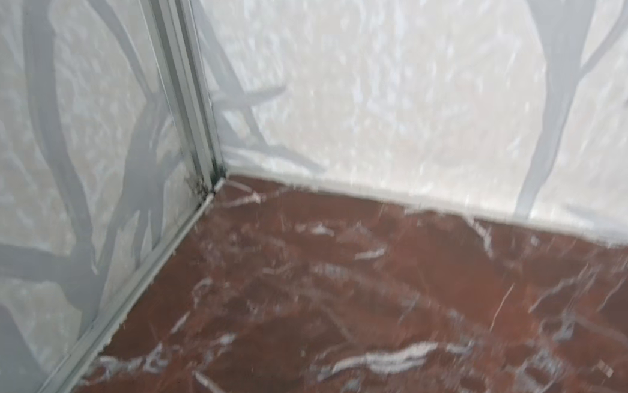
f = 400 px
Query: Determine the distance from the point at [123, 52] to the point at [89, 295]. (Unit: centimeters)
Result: 21.1
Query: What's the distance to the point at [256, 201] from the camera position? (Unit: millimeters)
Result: 463
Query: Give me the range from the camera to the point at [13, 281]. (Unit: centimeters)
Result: 33.7
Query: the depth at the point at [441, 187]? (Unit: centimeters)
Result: 47.3
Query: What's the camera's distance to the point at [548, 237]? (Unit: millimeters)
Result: 400
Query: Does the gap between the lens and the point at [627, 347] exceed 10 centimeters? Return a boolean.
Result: true
